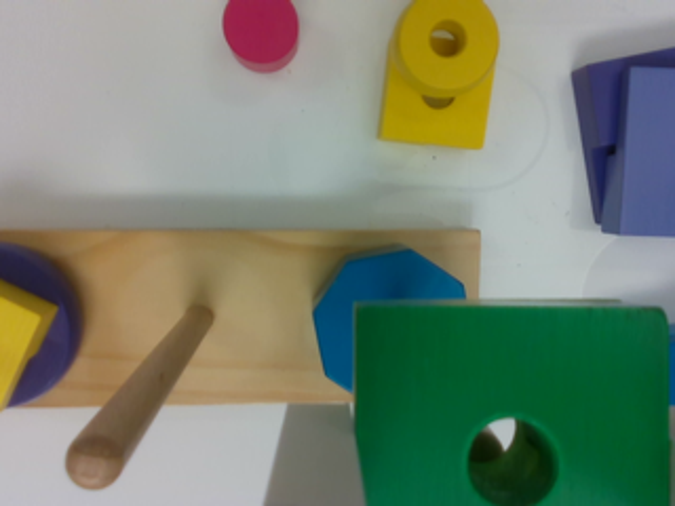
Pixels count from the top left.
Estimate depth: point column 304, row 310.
approximately 31.9 centimeters

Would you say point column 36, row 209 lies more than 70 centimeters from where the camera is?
nope

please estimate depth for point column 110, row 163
approximately 32.5 centimeters

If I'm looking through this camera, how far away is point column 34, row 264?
approximately 29.2 centimeters

